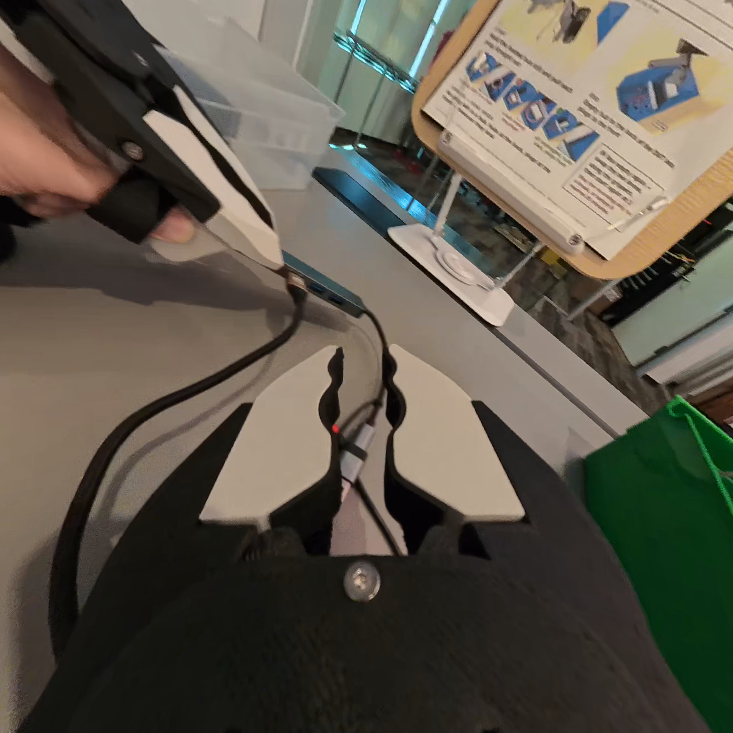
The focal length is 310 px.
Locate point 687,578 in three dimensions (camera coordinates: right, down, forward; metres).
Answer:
(0.179, 0.118, 0.171)

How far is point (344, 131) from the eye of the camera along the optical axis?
4043mm

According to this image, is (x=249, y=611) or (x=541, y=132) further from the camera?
(x=541, y=132)

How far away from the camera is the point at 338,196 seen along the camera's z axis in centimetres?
47.2

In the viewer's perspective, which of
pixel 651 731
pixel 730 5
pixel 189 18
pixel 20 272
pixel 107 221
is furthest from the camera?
pixel 189 18

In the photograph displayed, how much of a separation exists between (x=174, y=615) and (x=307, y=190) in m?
0.479

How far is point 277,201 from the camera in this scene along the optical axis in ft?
1.206

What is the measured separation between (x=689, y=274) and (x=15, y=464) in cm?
541.9

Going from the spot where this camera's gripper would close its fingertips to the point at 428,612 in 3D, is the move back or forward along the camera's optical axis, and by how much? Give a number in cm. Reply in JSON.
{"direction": "back", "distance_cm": 9.9}

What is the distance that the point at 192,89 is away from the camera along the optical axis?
23.6cm

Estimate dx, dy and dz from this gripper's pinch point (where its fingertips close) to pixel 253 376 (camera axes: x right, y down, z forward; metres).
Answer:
(-0.073, 0.013, 0.057)

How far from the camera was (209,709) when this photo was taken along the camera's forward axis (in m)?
0.038

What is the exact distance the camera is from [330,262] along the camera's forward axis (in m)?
0.338

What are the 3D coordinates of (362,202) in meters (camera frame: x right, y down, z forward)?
(-0.006, -0.271, 0.507)

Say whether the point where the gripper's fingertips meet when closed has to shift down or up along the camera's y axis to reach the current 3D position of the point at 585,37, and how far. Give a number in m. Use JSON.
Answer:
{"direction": "up", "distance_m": 0.333}

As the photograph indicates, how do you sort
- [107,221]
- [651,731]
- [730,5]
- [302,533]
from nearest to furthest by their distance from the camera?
[651,731], [302,533], [107,221], [730,5]

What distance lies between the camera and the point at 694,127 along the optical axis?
0.303m

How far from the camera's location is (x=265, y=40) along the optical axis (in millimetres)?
2568

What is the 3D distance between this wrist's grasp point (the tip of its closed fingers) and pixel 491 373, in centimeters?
25.7

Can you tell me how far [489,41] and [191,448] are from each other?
0.504 metres

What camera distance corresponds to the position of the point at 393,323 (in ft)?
1.055

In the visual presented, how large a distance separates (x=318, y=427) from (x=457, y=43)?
49.3cm

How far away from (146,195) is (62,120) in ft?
0.118

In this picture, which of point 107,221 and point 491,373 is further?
point 491,373

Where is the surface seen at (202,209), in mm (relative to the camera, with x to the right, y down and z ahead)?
(-80, -76, 149)

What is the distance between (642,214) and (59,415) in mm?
507

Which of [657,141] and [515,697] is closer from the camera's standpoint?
[515,697]
